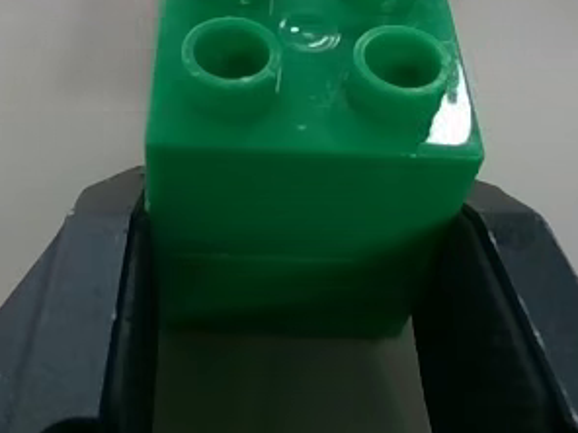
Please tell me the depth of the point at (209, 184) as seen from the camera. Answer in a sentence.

The camera's distance to the point at (209, 184) comes out to 7.3 centimeters.

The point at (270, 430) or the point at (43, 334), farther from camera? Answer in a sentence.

Comparing the point at (270, 430) with the point at (43, 334), the object at greater depth is the point at (270, 430).

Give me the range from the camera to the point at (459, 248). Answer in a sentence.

The point at (459, 248) has a depth from the camera of 7.8 centimeters.

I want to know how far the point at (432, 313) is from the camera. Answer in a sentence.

From the lens, the point at (432, 313) is about 8.4 centimeters away.

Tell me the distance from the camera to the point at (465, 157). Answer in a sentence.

The distance between the lens and the point at (465, 157) is 7.2 centimeters.

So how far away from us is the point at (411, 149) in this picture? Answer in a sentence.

In this image, the depth of the point at (411, 149) is roughly 7.1 centimeters.

